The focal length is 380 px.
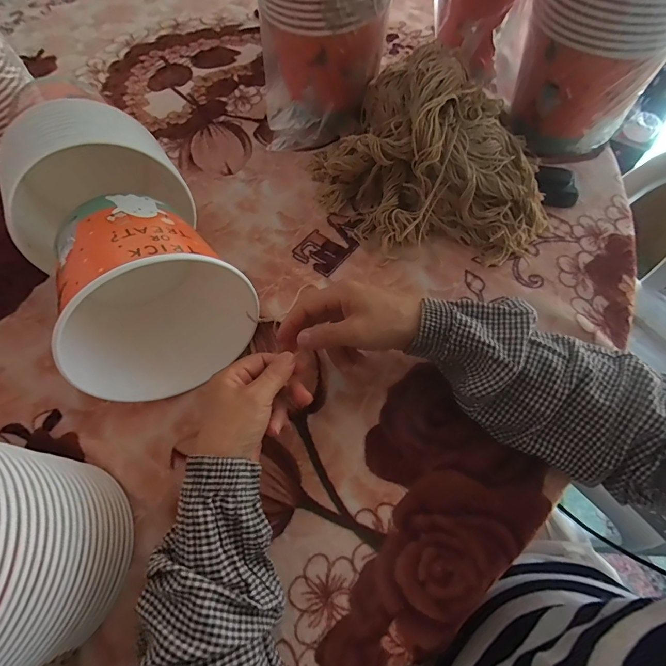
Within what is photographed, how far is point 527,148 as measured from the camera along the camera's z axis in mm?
518

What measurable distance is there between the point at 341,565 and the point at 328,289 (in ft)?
0.762

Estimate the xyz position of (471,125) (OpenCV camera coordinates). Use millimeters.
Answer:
(152, -229, 420)

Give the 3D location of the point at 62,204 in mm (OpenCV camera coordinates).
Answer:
(-320, -153, 451)

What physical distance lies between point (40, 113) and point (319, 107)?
0.314 meters

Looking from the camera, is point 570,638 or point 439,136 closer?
point 570,638

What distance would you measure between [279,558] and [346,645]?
8.0 centimetres

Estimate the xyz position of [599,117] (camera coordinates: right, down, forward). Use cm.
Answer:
(32.6, -26.4, 46.5)

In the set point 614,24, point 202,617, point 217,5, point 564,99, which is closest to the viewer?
point 202,617

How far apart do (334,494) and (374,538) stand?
0.048 metres

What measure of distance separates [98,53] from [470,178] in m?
0.734

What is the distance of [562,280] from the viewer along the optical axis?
424 millimetres

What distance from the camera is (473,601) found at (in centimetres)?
30.0

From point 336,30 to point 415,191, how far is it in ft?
0.662

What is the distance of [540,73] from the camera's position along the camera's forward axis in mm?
447

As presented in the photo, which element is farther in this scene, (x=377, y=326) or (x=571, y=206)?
(x=571, y=206)

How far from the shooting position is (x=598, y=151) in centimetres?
50.8

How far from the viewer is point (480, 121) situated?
420 mm

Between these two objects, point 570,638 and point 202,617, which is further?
point 570,638

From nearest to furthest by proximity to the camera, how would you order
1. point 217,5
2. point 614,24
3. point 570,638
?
point 570,638
point 614,24
point 217,5

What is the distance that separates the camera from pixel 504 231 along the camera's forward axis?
1.408ft

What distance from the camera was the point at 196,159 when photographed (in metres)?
0.555

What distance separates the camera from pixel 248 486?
0.284 meters
